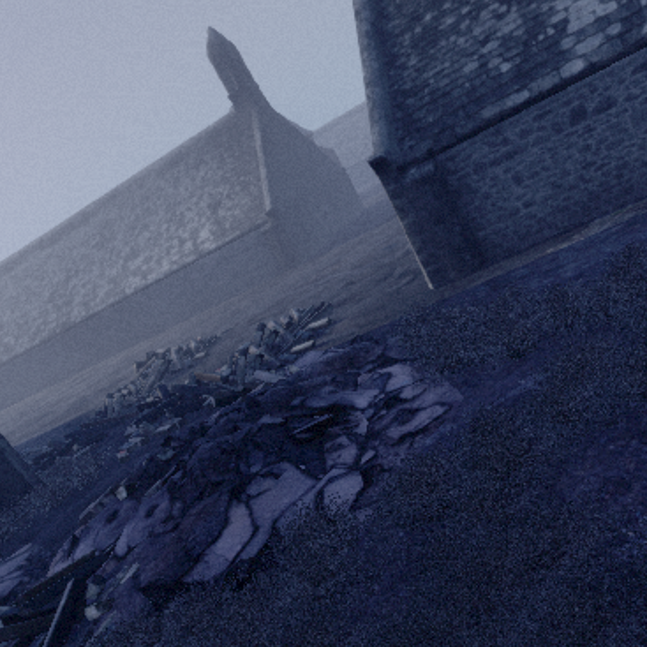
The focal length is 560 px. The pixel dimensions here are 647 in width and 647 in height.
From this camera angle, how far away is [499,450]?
5.48 metres

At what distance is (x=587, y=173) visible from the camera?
38.9ft

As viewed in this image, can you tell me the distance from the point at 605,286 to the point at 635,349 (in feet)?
6.45

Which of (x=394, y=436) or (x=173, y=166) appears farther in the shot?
(x=173, y=166)

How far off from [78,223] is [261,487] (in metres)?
40.7

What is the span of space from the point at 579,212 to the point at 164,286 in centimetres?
2859

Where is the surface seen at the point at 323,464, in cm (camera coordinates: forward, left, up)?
(788, -3, -201)

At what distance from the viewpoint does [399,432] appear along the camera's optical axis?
7598mm

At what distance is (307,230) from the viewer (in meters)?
35.0

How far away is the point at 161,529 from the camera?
867cm

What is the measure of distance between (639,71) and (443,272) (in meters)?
5.63

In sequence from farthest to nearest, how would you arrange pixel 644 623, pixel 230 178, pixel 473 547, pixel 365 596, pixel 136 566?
pixel 230 178, pixel 136 566, pixel 365 596, pixel 473 547, pixel 644 623

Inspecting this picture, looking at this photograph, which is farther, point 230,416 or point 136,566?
point 230,416

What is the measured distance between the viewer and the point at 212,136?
38.0 meters

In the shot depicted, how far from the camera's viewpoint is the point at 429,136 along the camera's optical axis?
42.0 feet

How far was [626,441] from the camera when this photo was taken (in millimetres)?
5046

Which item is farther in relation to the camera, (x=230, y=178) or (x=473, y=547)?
(x=230, y=178)

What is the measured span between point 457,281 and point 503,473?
8412mm

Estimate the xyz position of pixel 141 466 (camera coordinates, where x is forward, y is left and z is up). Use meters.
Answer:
(10.55, 3.17, -2.62)

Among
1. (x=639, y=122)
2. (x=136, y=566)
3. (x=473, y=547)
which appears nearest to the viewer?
(x=473, y=547)

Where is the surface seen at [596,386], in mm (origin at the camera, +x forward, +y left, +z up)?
(5901, -3079, -710)

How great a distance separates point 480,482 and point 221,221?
3118 cm

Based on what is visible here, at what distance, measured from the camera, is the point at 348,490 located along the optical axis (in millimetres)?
6693
